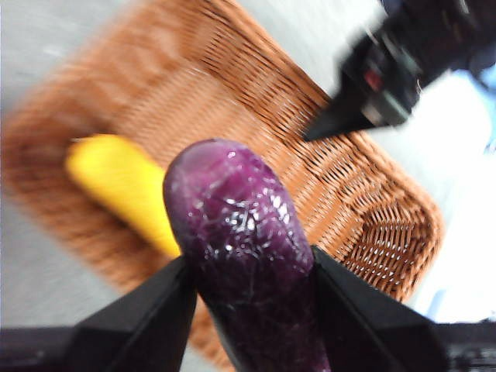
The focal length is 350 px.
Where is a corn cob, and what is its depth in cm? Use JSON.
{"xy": [125, 182], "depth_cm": 27.3}
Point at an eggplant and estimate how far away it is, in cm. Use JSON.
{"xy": [241, 256], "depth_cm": 9.9}
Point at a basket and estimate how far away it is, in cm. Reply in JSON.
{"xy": [233, 116], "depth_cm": 34.5}
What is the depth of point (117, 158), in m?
0.273
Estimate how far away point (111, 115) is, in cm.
30.4
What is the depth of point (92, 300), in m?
0.303
